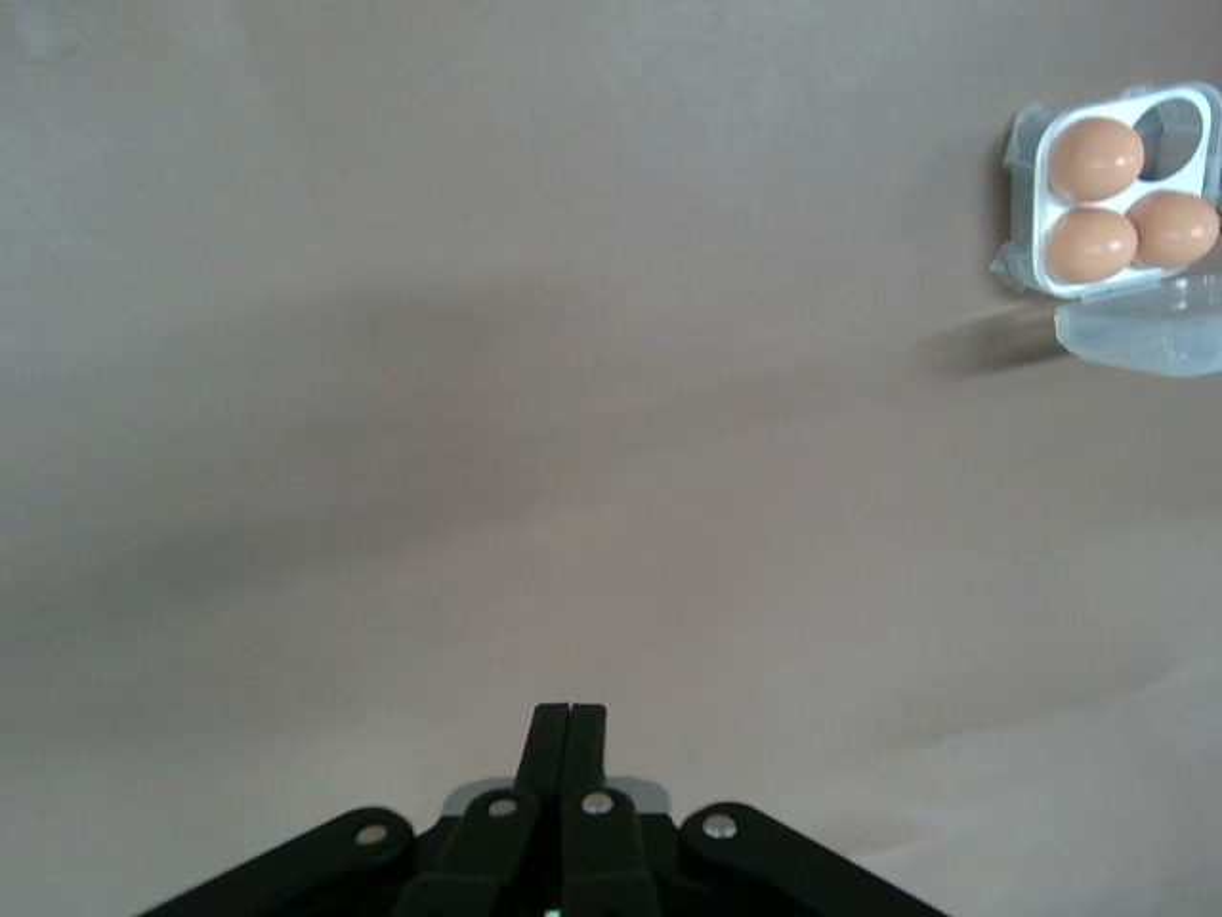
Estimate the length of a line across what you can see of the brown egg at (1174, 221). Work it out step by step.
True size ≈ 3.8 cm
Edge pixels: (1174, 193), (1174, 266)
Size in the image = 266 − 193 = 73 px
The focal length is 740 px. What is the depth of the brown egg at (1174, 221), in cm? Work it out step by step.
Depth = focal length × true size ÷ size in the image = 740 × 3.8 ÷ 73 = 38.5 cm
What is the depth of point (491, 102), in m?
0.38
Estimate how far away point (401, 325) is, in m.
0.41
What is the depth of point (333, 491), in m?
0.45
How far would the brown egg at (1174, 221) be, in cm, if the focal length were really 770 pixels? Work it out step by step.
Depth = focal length × true size ÷ size in the image = 770 × 3.8 ÷ 73 = 40.1 cm
